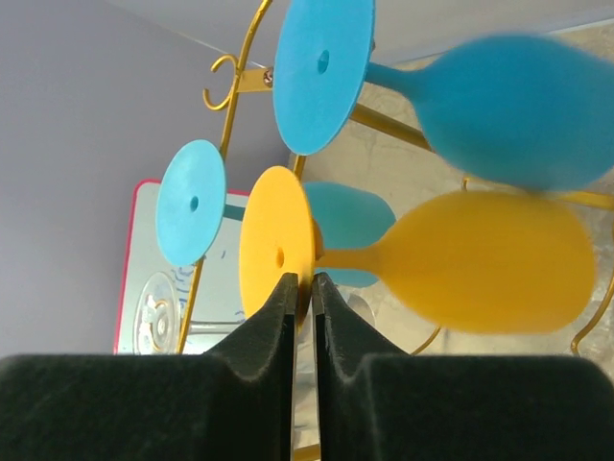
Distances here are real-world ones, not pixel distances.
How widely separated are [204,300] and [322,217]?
1.379 feet

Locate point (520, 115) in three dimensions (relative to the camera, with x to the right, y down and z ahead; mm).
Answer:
(95, -51, 184)

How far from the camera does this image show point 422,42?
0.54 metres

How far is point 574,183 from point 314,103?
0.468ft

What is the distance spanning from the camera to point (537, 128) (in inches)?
7.32

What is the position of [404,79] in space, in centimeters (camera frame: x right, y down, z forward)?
(4.3, -6.6, 18.3)

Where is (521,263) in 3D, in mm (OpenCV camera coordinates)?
(98, 15, 188)

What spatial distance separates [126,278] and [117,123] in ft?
0.81

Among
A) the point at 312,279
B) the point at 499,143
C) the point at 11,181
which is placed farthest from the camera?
the point at 11,181

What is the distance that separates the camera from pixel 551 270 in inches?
7.65

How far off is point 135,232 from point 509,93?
1.964ft

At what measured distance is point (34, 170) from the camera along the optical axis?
0.62 metres

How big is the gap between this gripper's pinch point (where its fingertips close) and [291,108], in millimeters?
74

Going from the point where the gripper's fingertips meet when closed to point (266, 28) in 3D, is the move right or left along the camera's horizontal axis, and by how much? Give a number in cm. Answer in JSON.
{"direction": "left", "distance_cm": 5.8}

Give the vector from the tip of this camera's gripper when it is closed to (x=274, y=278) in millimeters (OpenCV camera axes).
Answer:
(-12, 1, 12)

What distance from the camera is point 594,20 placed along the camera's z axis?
0.40 m

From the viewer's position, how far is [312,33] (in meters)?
0.17

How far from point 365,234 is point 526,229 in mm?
129

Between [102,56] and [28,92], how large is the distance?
0.12 m

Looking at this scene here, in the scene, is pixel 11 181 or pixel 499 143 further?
pixel 11 181

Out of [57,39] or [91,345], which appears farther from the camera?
[91,345]

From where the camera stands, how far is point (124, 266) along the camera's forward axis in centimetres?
66.4

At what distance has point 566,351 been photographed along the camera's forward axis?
1.241ft

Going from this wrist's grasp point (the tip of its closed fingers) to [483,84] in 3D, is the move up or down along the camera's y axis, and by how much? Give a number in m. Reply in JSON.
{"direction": "up", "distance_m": 0.081}

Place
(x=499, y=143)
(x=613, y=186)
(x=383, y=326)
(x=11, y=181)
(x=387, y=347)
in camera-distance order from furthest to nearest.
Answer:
1. (x=11, y=181)
2. (x=383, y=326)
3. (x=613, y=186)
4. (x=499, y=143)
5. (x=387, y=347)

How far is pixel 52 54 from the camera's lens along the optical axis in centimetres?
60.7

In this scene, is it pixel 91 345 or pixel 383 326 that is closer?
pixel 383 326
